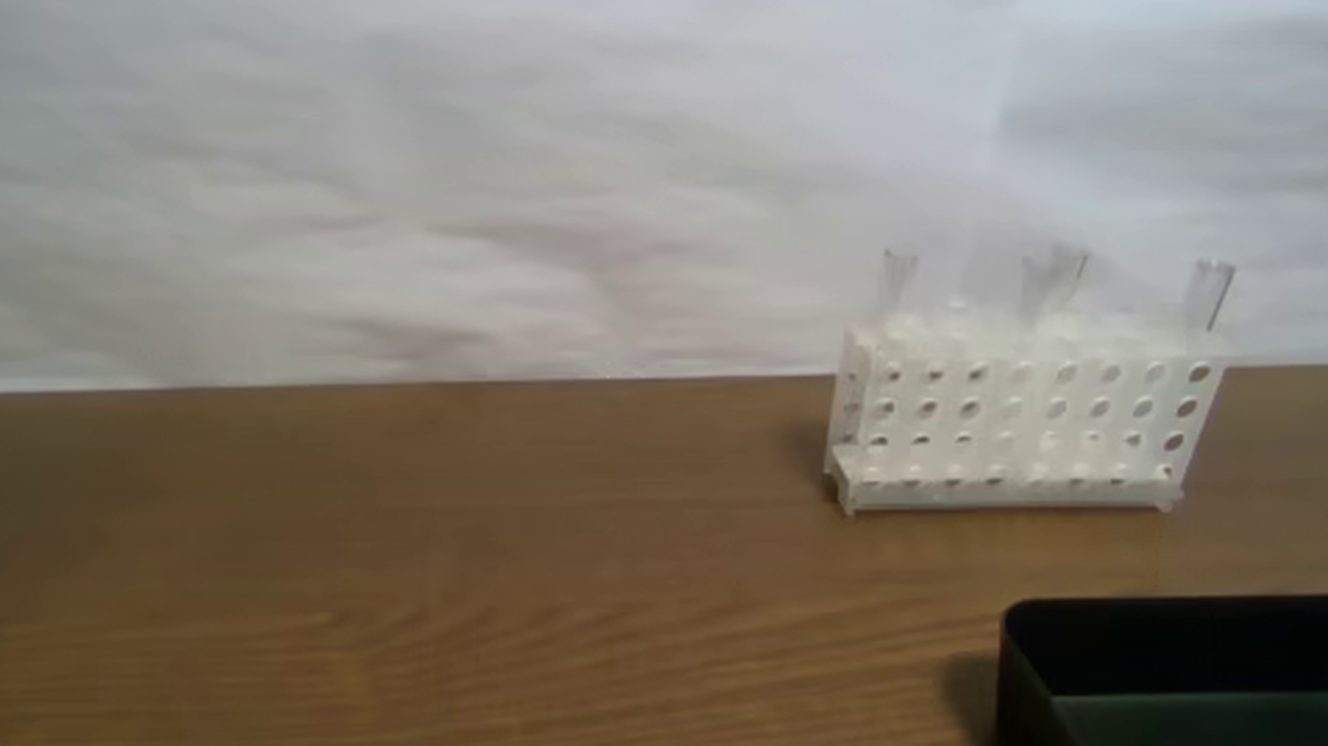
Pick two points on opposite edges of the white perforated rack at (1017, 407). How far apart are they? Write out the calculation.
Actual span: about 18.5 cm
Edge pixels: (835, 385), (1217, 381)
Span in pixels = sqrt((1217 - 835)^2 + (385 - 381)^2) = 382 px
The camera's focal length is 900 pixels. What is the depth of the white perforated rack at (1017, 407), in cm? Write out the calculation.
Distance = focal length * actual span / span in pixels = 900 * 18.5 / 382 = 43.6 cm
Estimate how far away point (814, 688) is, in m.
0.361
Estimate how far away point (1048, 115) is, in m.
0.555
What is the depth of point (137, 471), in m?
0.527
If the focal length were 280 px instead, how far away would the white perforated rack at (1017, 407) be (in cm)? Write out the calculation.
Distance = focal length * actual span / span in pixels = 280 * 18.5 / 382 = 13.6 cm
